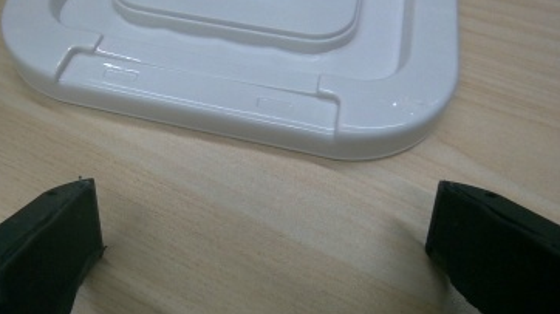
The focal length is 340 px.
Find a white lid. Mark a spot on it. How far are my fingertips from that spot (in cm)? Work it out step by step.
Where the fingertips would meet: at (259, 188), depth ~ 11.2 cm
White lid: at (231, 76), depth ~ 11.6 cm
Ahead = object depth - fingertip depth = 11.6 - 11.2 = 0.4 cm
Right of the fingertips ~ -0.9 cm
Down from the fingertips ~ -3.8 cm
Straight-line distance = sqrt(ahead**2 + right**2 + down**2) = sqrt(0.4**2 + (-0.9)**2 + (-3.8)**2) = 3.9 cm
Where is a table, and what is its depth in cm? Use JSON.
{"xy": [215, 215], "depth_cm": 10.2}
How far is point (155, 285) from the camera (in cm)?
9.3
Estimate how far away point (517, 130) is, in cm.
11.5
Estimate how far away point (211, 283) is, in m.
0.09
